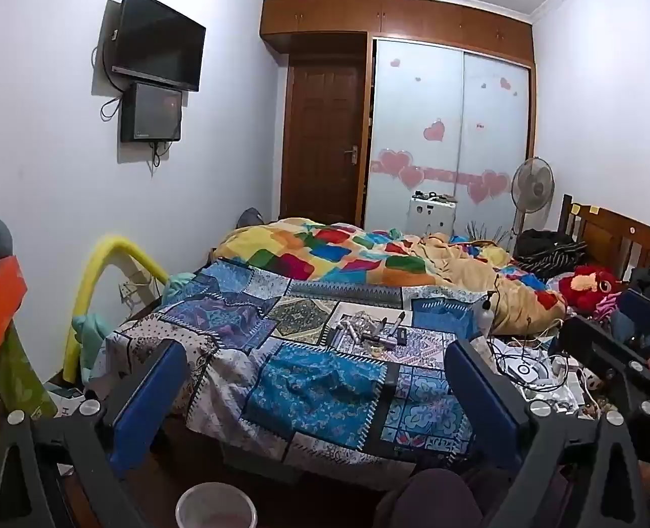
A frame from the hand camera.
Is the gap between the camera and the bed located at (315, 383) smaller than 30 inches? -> yes
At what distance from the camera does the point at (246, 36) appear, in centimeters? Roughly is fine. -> Around 201 centimeters.
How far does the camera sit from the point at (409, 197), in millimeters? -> Roughly 2533 millimeters from the viewpoint.
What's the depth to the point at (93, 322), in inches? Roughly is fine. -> That's 34 inches.
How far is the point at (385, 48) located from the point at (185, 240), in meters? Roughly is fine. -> Looks like 2.21 meters.
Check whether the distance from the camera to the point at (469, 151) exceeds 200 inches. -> no
